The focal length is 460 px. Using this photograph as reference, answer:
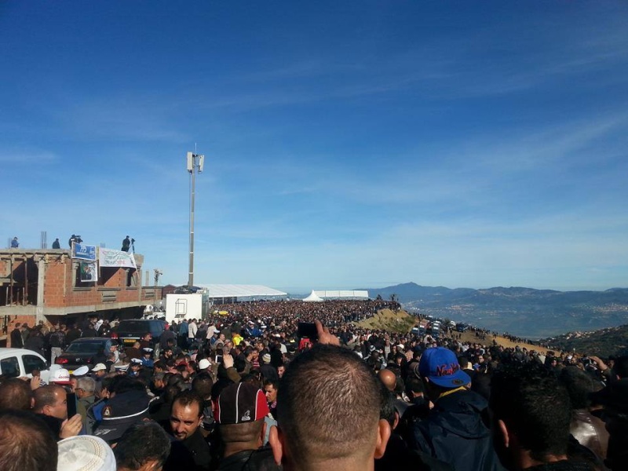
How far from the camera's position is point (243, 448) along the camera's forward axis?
2826mm

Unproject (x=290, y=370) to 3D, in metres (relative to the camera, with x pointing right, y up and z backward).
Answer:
(-0.09, -0.49, -1.65)

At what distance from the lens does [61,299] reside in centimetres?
2198

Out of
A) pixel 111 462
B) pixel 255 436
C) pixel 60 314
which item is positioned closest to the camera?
pixel 111 462

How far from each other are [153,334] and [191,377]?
9.46 meters

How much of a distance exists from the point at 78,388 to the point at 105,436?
318cm

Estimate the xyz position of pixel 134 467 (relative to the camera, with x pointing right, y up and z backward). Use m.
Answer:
(-1.16, -1.50, -2.95)

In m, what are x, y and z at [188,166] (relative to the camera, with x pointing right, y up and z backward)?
(-9.34, 5.12, -34.03)

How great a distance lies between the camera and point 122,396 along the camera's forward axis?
4.22 m

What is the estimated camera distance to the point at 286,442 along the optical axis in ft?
5.02

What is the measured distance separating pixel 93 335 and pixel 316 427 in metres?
17.7

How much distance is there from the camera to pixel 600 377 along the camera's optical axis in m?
9.66

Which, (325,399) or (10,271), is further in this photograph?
(10,271)

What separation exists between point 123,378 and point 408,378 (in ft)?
12.8

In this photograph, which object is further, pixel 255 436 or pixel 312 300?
pixel 312 300

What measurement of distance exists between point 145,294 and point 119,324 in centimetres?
1650

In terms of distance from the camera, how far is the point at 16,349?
355 inches

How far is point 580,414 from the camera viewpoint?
373cm

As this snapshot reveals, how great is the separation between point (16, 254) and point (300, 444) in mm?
25228

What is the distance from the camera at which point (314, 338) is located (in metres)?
2.98

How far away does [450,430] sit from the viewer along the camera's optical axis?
9.21 feet

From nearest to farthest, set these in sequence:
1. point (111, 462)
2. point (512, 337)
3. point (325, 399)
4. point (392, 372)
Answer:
point (325, 399) < point (111, 462) < point (392, 372) < point (512, 337)
